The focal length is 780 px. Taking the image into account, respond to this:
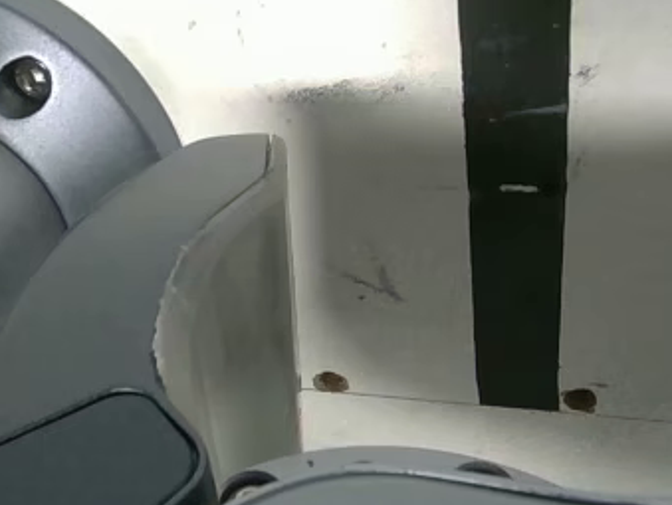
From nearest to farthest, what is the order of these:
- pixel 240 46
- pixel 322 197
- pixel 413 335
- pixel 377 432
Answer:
pixel 240 46 < pixel 322 197 < pixel 413 335 < pixel 377 432

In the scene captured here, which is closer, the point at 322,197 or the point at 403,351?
the point at 322,197

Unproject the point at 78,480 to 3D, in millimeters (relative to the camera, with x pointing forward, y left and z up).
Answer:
(66, 22, -20)

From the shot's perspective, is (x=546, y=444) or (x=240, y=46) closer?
(x=240, y=46)

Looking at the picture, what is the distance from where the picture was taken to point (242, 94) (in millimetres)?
165

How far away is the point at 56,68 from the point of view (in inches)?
6.11

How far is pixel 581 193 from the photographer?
0.16 meters

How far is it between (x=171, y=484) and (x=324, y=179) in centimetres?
11.6

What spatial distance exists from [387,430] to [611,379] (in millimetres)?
63

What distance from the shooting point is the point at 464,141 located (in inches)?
6.38

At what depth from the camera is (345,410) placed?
0.730 ft

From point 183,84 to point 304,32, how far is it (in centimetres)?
3.1

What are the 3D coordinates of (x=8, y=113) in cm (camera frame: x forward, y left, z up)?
(15.6, 6.8, 2.9)

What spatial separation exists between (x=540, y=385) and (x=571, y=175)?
6.3 cm

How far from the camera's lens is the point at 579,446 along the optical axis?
212 millimetres

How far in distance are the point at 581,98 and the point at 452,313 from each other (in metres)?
0.06

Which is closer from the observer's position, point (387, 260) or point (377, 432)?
point (387, 260)

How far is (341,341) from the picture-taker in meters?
0.21

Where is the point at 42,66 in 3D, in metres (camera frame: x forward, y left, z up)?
(0.155, 0.061, 0.039)

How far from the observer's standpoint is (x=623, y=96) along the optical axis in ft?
0.49

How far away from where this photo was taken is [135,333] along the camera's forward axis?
0.08m

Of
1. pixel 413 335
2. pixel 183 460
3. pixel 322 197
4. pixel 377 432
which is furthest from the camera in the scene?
pixel 377 432

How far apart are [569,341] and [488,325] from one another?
0.063 feet
